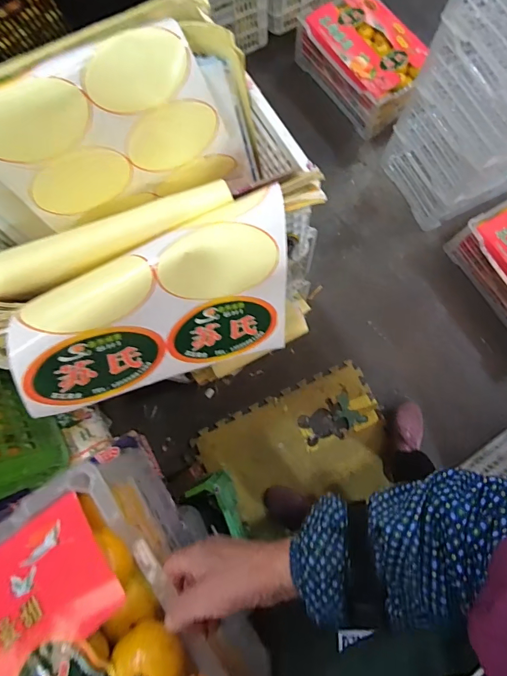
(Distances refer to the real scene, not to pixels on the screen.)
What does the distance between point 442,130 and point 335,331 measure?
0.741 metres

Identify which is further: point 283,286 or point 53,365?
point 283,286

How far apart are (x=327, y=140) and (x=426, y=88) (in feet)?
1.801

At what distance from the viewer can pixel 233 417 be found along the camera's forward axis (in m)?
1.384

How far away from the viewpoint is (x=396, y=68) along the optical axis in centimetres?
133.5

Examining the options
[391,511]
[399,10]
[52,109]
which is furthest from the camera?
[399,10]

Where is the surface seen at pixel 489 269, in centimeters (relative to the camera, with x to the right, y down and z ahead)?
(80.3, -23.5, 125.1)

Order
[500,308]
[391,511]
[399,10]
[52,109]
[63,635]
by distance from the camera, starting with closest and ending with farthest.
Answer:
[391,511]
[63,635]
[52,109]
[500,308]
[399,10]

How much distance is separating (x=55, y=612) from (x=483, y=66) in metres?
1.299

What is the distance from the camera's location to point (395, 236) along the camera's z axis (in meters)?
1.468

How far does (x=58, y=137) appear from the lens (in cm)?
51.7

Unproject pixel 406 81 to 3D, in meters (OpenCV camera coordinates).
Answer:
(0.575, -0.966, 1.317)

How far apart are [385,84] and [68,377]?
145.4cm

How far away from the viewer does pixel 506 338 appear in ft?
4.448

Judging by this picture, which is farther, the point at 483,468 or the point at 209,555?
the point at 483,468

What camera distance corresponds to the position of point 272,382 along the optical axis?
138.9 centimetres

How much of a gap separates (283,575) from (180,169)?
0.523 metres

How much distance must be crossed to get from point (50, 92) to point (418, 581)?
64.6 cm

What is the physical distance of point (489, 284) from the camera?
131.6 cm

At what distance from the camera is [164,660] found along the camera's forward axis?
42.0 centimetres

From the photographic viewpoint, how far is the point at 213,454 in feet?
4.502

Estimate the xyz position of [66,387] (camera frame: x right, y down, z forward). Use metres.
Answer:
(-0.197, 0.048, 0.456)

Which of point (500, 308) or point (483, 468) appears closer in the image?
point (483, 468)
